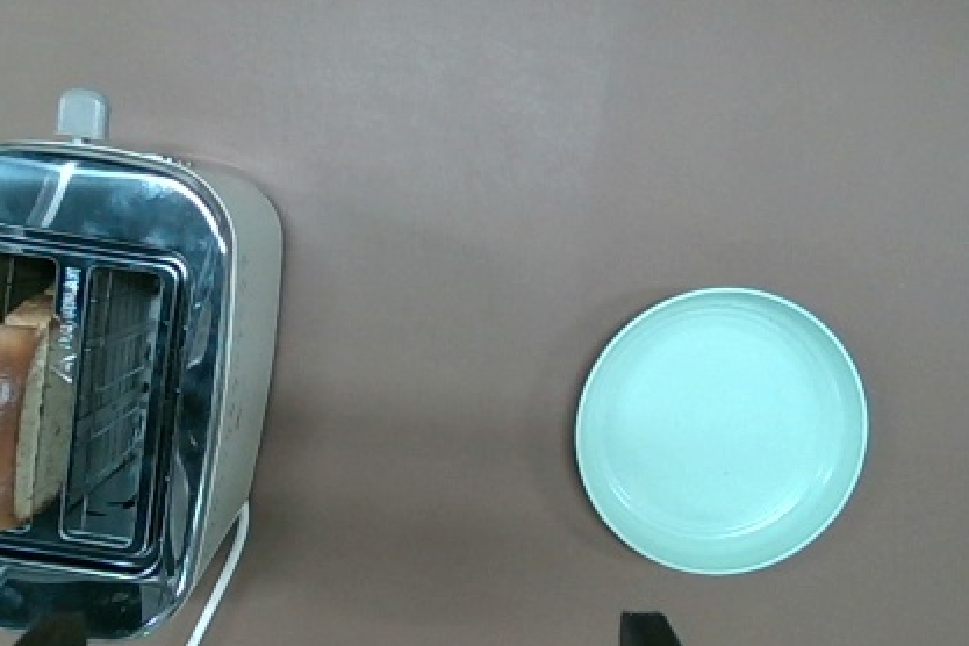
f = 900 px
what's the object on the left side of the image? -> a toaster
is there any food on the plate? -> No, the plate is empty.
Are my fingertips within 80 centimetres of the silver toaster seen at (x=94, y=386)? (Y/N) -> Y
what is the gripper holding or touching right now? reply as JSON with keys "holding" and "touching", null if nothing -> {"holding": null, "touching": null}
